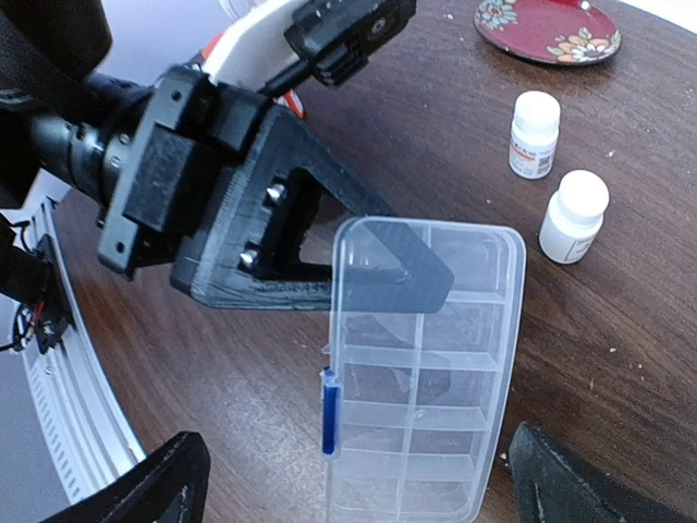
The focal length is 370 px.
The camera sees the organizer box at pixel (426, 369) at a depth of 111 mm.
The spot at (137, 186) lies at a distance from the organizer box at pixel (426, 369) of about 100 mm.
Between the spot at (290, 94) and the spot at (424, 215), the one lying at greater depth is the spot at (290, 94).
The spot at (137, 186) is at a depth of 87 mm.
